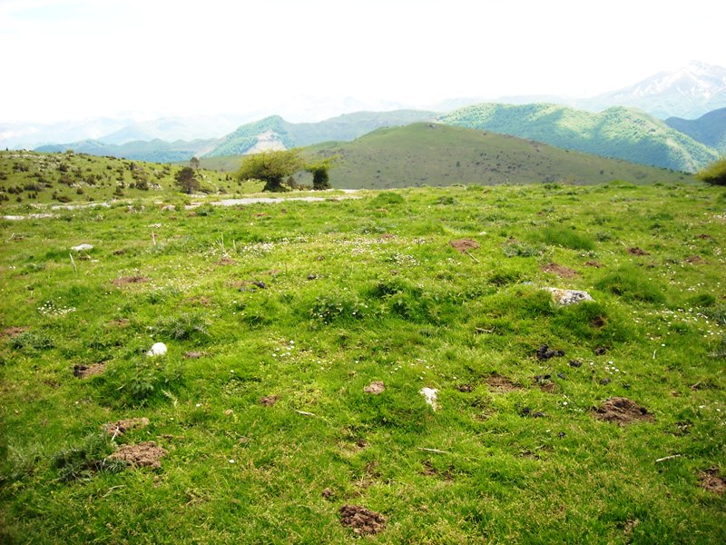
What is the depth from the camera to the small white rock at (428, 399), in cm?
482.0
